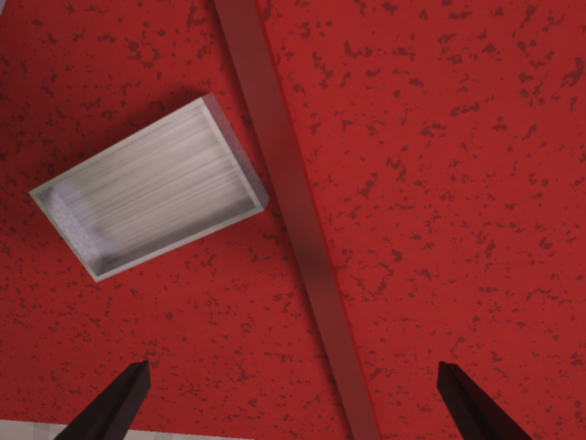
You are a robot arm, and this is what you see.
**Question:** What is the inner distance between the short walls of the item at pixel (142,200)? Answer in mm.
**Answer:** ~62 millimetres

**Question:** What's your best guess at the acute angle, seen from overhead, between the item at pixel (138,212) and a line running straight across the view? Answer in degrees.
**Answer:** ~27 degrees

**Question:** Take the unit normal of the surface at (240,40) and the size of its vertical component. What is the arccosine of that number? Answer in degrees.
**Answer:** ~0 degrees

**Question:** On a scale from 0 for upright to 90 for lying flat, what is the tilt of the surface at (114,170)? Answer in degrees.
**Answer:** ~90 degrees

